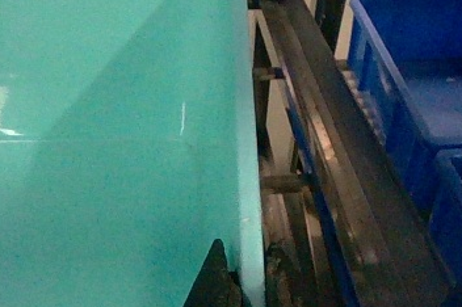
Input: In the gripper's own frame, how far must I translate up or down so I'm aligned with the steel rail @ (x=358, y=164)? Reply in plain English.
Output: It's 194mm down in the gripper's frame.
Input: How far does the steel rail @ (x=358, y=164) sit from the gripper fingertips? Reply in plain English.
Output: Estimated at 398mm.
